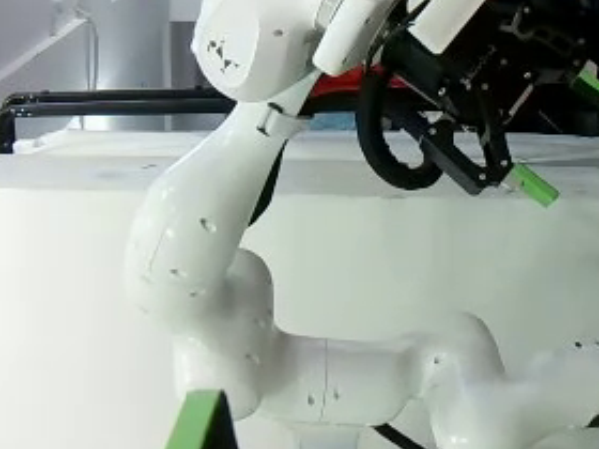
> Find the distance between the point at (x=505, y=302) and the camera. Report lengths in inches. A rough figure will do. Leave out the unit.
81
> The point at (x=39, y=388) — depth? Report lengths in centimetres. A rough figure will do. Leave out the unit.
215
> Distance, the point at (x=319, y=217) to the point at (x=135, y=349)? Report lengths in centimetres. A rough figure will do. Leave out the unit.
62
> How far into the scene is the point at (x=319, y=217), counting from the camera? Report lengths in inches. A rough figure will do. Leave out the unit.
78
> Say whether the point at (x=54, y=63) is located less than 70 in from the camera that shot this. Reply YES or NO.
NO.
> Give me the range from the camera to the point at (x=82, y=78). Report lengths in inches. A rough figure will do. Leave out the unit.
161
